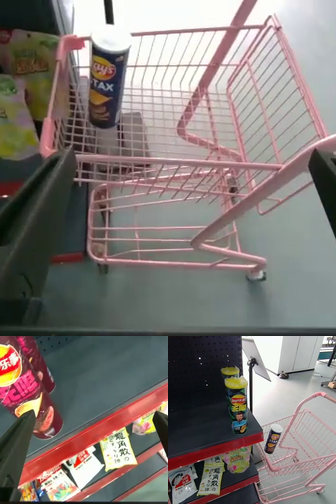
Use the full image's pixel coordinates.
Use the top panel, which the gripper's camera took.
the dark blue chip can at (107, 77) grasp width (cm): 6.0
